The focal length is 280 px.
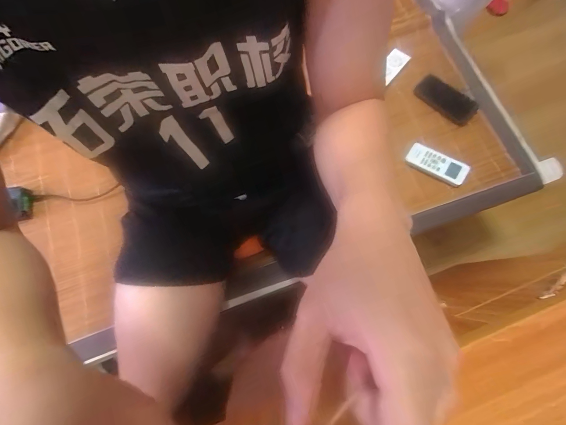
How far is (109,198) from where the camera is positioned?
0.70 m

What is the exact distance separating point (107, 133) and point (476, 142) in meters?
0.74

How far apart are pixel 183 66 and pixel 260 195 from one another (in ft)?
0.78

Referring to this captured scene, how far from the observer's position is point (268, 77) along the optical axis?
0.30 meters

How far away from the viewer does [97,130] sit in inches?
11.15

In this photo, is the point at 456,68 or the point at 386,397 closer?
the point at 386,397

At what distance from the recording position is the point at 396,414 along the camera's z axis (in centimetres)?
11.3

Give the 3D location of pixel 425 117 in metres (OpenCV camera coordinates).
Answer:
(0.372, -0.248, 0.730)

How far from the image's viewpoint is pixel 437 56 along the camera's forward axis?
28.88 inches

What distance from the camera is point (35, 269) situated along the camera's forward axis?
0.875 ft

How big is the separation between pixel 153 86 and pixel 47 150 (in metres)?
0.56

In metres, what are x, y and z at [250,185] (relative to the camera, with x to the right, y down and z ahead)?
(-0.053, -0.045, 0.459)

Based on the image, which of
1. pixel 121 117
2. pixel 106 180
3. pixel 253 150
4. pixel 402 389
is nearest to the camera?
pixel 402 389

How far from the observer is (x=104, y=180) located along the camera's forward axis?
2.300 feet

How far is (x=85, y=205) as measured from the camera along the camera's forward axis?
66.6 cm

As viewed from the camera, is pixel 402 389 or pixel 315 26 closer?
pixel 402 389

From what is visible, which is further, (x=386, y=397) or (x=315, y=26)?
(x=315, y=26)

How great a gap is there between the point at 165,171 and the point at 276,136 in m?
0.18

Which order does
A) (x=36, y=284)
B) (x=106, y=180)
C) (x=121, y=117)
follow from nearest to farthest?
(x=36, y=284) < (x=121, y=117) < (x=106, y=180)

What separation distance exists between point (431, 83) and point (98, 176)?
2.892 feet

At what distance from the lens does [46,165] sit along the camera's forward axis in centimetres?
63.9

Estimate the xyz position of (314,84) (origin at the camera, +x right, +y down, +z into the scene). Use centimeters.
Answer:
(3.6, -14.8, 32.3)

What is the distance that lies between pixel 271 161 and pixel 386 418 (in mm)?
373
